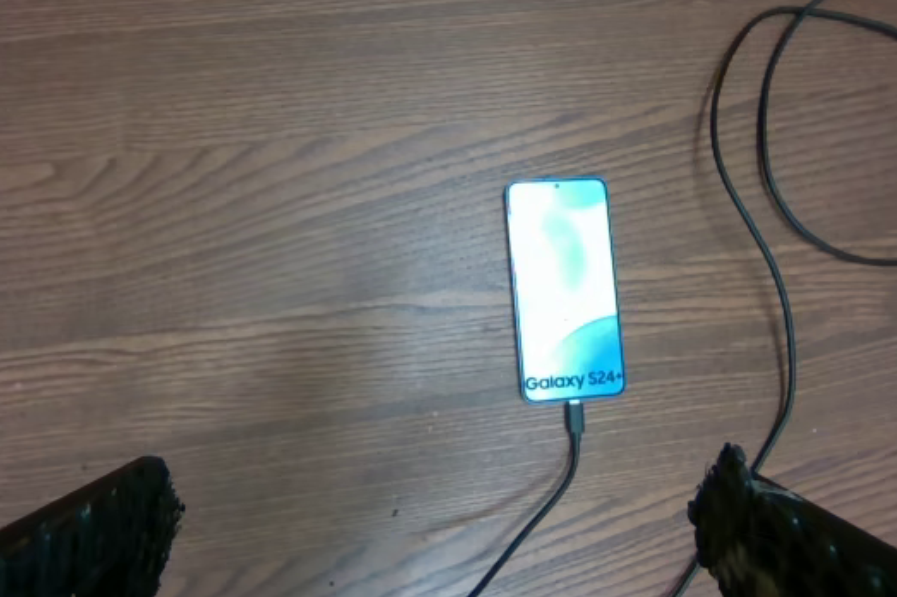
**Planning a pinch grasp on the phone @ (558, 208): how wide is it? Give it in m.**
approx. 0.074 m

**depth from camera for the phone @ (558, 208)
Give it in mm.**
approx. 401 mm

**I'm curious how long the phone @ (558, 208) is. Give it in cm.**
approx. 15.5 cm

